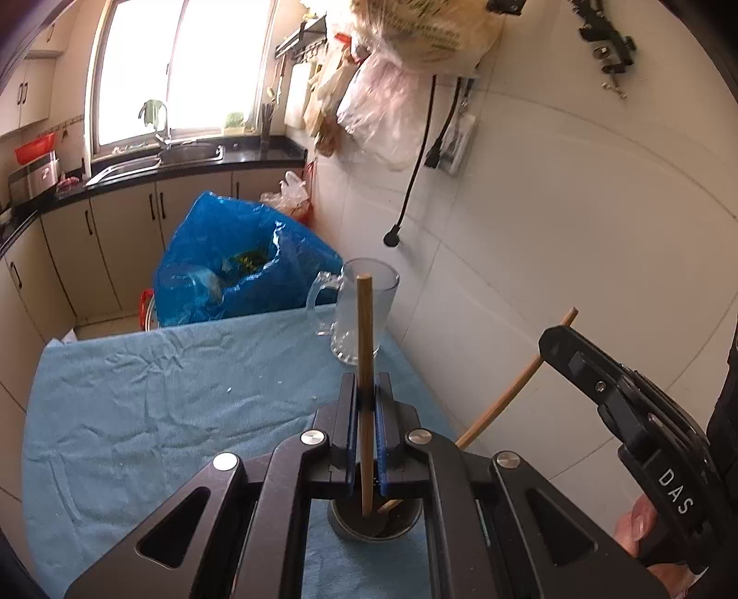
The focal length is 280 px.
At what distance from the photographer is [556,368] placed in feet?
0.349

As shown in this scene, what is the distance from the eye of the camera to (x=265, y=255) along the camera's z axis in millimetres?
700

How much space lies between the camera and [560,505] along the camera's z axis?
0.043 m

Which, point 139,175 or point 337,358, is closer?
point 337,358

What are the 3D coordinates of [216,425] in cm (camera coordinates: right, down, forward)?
(-19.4, 15.3, 30.9)

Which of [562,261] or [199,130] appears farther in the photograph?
[199,130]

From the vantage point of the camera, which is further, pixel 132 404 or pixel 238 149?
pixel 238 149

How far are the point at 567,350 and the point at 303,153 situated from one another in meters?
1.352

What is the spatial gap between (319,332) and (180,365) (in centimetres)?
23.2

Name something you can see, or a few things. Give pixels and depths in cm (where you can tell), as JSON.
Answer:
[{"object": "dark utensil cup", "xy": [375, 523]}, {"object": "blue cloth", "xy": [161, 392], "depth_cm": 31.6}]

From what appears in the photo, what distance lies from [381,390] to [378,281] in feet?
0.921

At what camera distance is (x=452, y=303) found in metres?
0.509

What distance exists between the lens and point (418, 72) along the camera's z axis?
339 mm

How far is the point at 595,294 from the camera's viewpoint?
0.868 ft

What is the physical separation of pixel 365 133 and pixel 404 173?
133 millimetres

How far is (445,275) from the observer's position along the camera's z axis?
1.689 ft

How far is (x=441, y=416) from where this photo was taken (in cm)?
39.7

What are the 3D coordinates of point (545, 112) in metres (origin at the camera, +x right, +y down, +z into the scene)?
(0.243, -0.266, 0.256)
